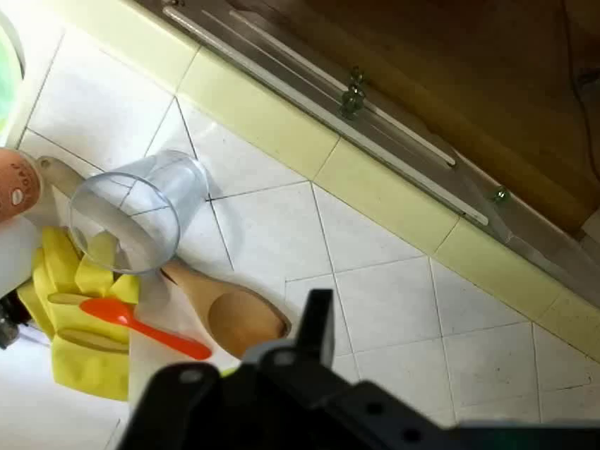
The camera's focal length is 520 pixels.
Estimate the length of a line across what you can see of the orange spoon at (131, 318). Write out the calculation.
Real size ≈ 15.2 cm
Edges: (86, 299), (211, 353)
Size in the image = sqrt((211 - 86)^2 + (353 - 299)^2) = 136 px
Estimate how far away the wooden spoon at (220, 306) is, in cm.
55.9
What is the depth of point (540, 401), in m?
0.664
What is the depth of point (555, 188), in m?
1.508
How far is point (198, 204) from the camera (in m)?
0.498
